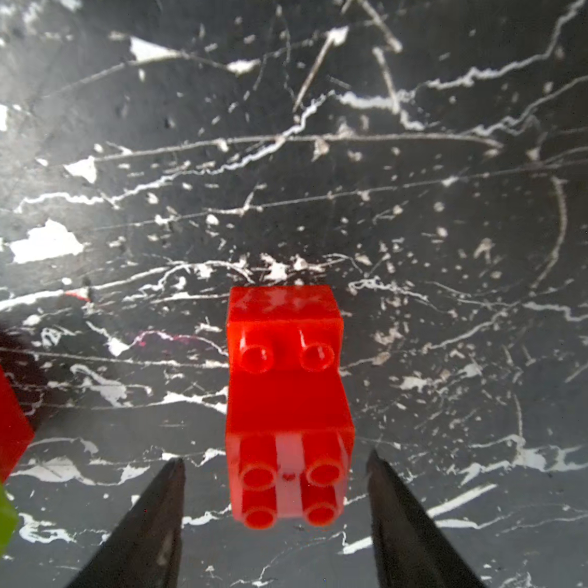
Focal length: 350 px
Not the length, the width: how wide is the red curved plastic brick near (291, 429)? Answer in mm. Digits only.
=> 31
